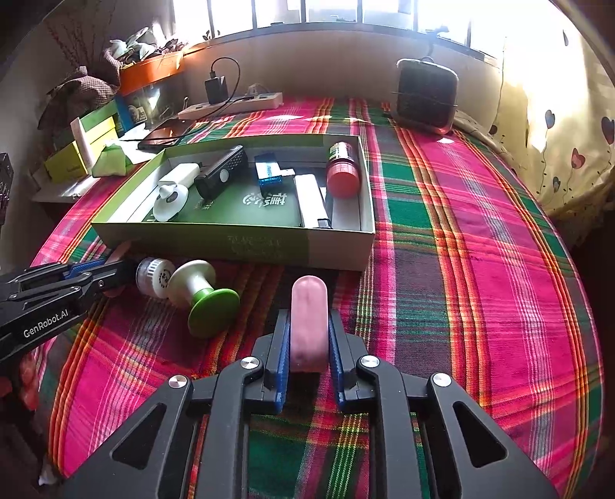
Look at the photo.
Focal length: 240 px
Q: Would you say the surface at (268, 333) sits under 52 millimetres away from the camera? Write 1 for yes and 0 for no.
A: 0
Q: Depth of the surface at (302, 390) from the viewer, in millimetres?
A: 107 millimetres
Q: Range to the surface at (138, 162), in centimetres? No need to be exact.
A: 27 centimetres
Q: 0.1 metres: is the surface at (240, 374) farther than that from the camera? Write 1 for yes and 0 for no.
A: 0
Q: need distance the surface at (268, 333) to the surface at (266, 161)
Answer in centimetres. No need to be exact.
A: 17 centimetres
